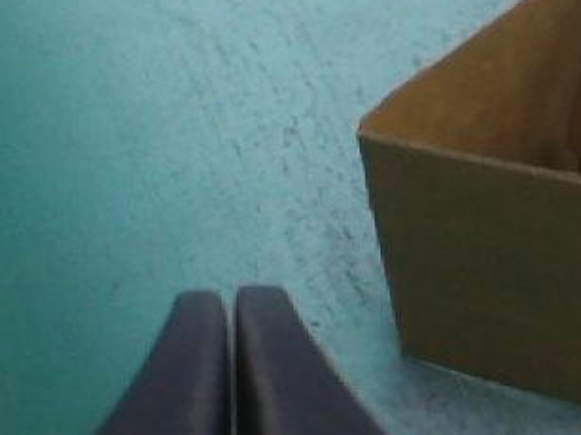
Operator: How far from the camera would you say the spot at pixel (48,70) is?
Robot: 0.465 m.
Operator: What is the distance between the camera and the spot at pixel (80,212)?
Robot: 0.438 m.
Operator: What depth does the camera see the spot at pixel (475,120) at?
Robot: 0.330 m.
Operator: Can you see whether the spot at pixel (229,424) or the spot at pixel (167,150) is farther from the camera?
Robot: The spot at pixel (167,150).
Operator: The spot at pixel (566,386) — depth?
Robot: 0.389 m.
